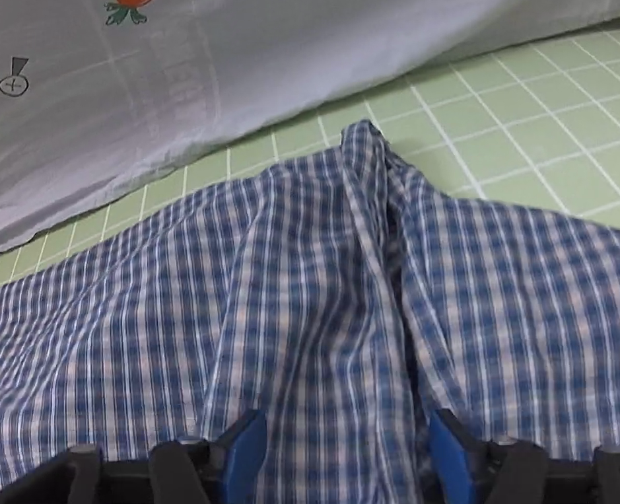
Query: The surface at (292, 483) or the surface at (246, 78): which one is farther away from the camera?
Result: The surface at (246, 78) sits farther back.
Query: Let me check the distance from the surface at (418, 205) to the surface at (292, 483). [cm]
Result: Around 15.5 centimetres.
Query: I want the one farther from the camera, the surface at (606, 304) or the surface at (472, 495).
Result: That would be the surface at (606, 304).
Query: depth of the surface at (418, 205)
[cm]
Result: Somewhere near 26.0 centimetres.
